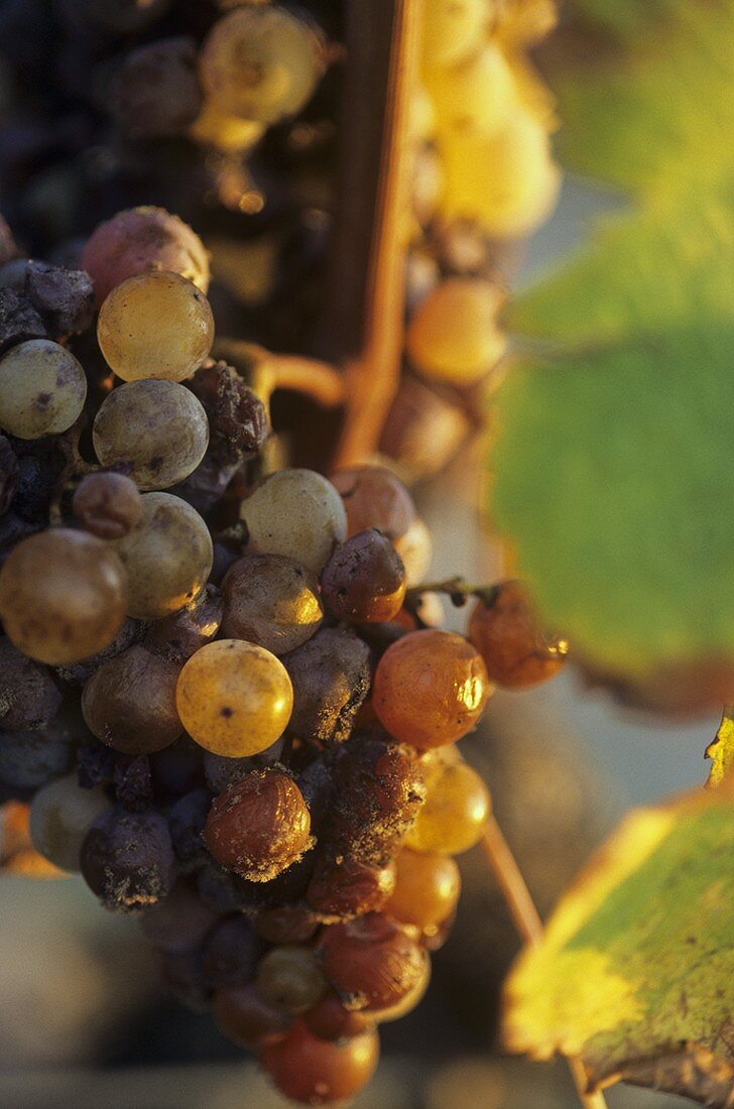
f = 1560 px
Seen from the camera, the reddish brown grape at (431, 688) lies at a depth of 16.0cm.
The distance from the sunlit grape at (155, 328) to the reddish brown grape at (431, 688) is 4.6cm.
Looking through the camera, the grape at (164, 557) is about 15.0cm away.
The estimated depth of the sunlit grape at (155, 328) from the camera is 15.6cm.
